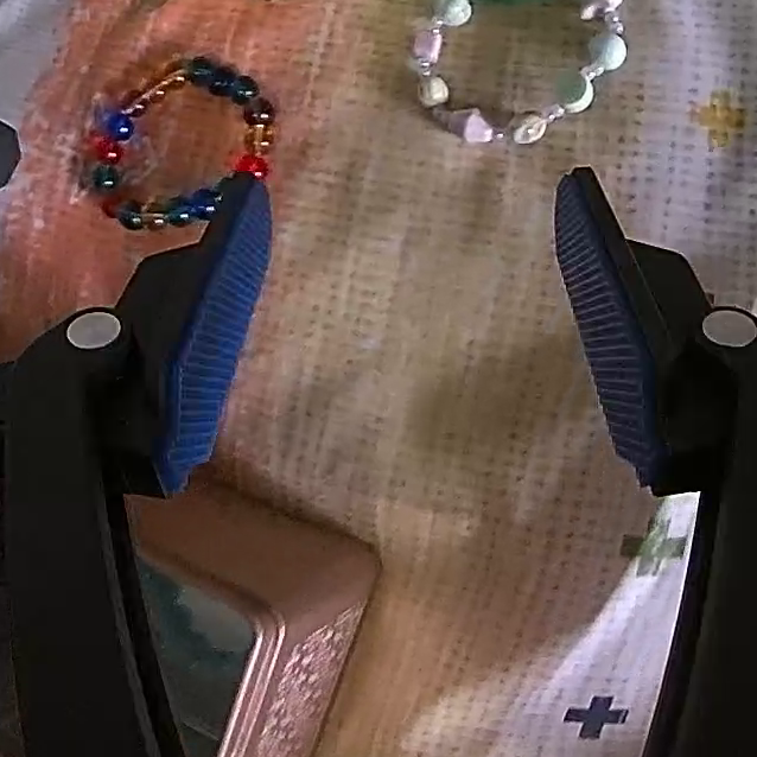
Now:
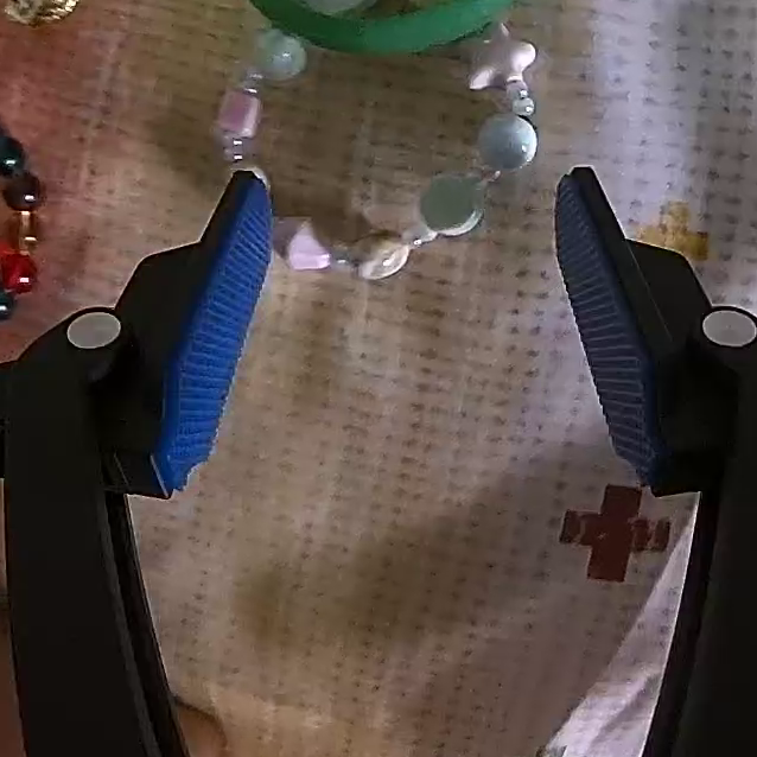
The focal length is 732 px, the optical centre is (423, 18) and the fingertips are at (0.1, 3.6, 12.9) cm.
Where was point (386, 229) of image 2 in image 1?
[529, 110]
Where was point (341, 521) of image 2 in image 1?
[495, 335]
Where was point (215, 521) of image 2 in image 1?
[397, 348]
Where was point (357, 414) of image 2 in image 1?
[510, 248]
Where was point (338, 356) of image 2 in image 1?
[496, 207]
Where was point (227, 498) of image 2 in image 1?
[408, 327]
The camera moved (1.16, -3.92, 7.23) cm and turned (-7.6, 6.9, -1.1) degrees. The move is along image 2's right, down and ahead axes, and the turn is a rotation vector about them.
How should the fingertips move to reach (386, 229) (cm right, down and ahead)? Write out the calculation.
Match in image 1: (529, 110)
Lens distortion: small
With the camera's turn undone = (529, 110) rotated by (7.6, -6.9, 1.1) degrees = (439, 13)
Parallax in y = 13 - 229 = -216 px
Pixels from centre = 13 - 18 = -5 px
Depth = (focal length × move down - pixels from centre × move ahead) / parallax = (732 × (-3.92) - (-5) × 7.23) / (-216) = (-2869.44 - (-36.15)) / (-216) = -2833.29 / (-216) = 13.1 cm
Right of the camera = (x - centre x) × depth / focal length = (386 - 423) × 13.1 / 732 = -0.7 cm
Down from the camera = (y - centre y) × depth / focal length = (229 - 18) × 13.1 / 732 = 3.8 cm
From the fingertips = (right, down, depth) - fingertips = (-0.7, 3.8, 13.1) - (0.1, 3.6, 12.9) = (-0.8, 0.2, 0.2) cm
Between the fingers? yes
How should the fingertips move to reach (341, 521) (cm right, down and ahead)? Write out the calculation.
Match in image 1: (495, 335)
Lens distortion: too large to triangulate
Estimated depth ≈ 11.7 cm
Right of the camera ≈ -1.6 cm
Down from the camera ≈ 9.8 cm
From the fingertips = (right, down, depth) - fingertips = (-1.6, 9.8, 11.7) - (0.1, 3.6, 12.9) = (-1.7, 6.2, -1.2) cm
Between the fingers? no
